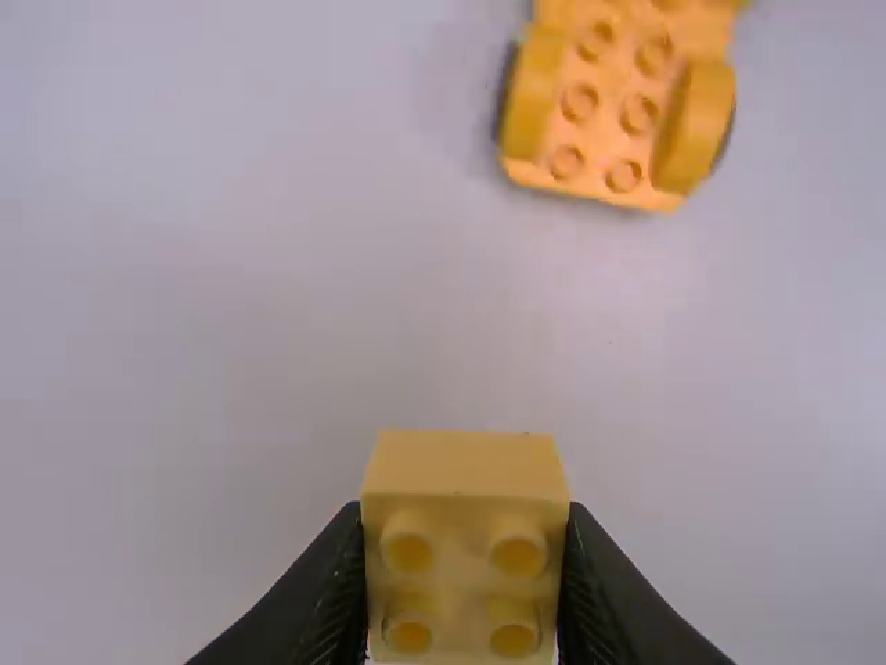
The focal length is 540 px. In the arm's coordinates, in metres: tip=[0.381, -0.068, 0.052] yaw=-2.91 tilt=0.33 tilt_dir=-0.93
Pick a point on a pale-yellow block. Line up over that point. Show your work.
Pale-yellow block: at (465, 466)
Spot straight below the gripper: (457, 534)
Error right in the image ≈ 0.002 m
Error up in the image ≈ 0.013 m
Image right, in the arm's axes = (cos(yaw), sin(yaw)) = (cos(-2.91), sin(-2.91)) = (-0.973, -0.230)
Image up, in the arm's axes = (-sin(yaw), cos(yaw)) = (0.230, -0.973)
Move = error right * image right + error up * image up = 0.002 * (-0.973, -0.230) + 0.013 * (0.230, -0.973) = (0.001, -0.013) m
New position = tip + move = (0.381, -0.068) + (0.001, -0.013) = (0.382, -0.081) m
Length of the move = sqrt(0.001^2 + (-0.013)^2) = 0.013 m
Lined up to begin with (within 0.02 m)? 0.013 < 0.02, so yes
